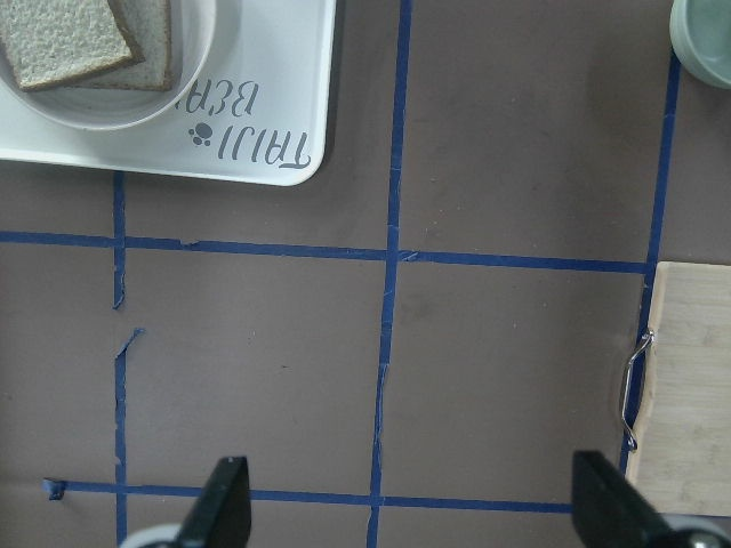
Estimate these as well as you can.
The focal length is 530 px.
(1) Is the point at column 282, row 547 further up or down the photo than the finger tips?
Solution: down
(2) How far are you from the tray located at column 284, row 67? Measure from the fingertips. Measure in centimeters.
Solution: 38.7
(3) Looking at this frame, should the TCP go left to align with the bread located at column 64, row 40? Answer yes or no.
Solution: yes
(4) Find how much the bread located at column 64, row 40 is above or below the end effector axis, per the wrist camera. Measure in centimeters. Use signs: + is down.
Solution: -21.5
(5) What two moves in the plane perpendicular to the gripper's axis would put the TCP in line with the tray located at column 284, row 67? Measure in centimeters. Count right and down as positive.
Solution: [-8.4, -20.1]
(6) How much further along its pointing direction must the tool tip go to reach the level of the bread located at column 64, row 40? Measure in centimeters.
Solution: 28.8
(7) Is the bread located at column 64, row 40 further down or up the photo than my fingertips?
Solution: up
